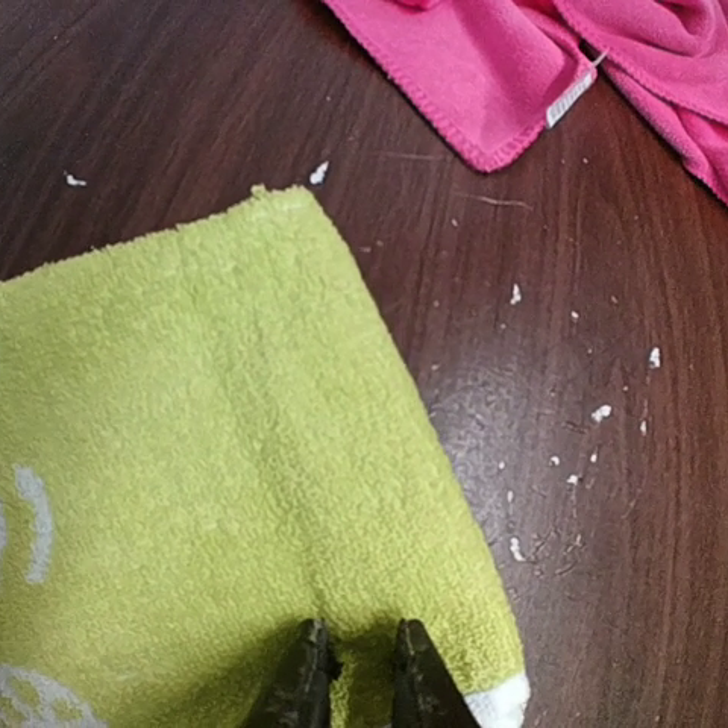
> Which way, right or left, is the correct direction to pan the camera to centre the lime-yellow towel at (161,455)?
left
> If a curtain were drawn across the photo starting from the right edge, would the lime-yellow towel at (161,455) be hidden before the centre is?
no
